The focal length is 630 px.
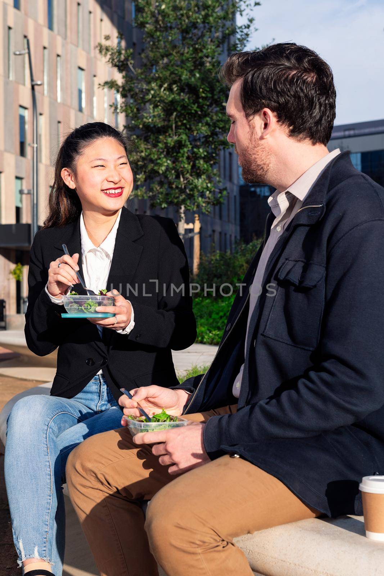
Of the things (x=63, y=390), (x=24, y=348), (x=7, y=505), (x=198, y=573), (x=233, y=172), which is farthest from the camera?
(x=233, y=172)

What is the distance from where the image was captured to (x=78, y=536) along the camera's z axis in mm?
3695

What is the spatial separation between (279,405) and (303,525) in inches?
14.2

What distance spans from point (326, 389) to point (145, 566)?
1.02 metres

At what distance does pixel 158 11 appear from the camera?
731 inches

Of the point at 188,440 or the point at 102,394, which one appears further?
the point at 102,394

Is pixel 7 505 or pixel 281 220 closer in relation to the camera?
pixel 281 220

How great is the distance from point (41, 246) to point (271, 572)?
2212 millimetres

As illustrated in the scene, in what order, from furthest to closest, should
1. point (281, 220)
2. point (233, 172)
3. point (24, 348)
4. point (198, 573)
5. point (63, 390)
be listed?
point (233, 172) → point (24, 348) → point (63, 390) → point (281, 220) → point (198, 573)

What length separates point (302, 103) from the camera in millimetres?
2195

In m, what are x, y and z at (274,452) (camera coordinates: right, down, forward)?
(0.25, 0.49, 1.90)

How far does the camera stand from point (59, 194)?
142 inches

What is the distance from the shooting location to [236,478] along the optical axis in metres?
1.86

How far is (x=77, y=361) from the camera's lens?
312cm

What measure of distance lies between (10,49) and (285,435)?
1147 inches

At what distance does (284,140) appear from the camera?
225 cm

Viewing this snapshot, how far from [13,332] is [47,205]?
14197 mm

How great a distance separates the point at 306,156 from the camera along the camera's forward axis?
7.39ft

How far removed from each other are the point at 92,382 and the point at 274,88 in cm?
165

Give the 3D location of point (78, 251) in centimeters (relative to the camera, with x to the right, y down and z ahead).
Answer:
(-61, -19, 340)

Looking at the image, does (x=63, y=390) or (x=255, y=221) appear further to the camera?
(x=255, y=221)

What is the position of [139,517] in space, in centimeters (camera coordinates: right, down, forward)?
(-20, 85, 235)

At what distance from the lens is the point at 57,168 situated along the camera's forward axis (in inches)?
138
